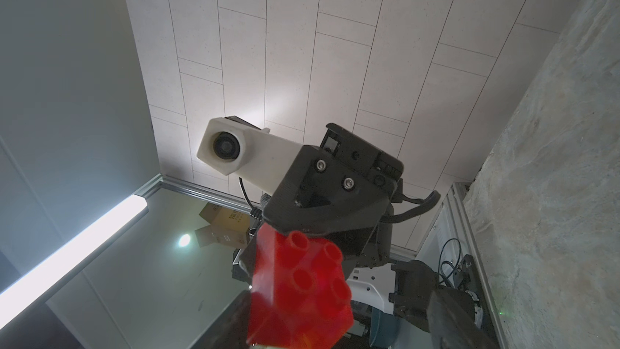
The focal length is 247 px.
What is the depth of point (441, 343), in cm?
8.1
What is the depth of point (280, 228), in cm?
11.5
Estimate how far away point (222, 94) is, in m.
0.69
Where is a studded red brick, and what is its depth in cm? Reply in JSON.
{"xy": [301, 288], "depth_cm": 9.0}
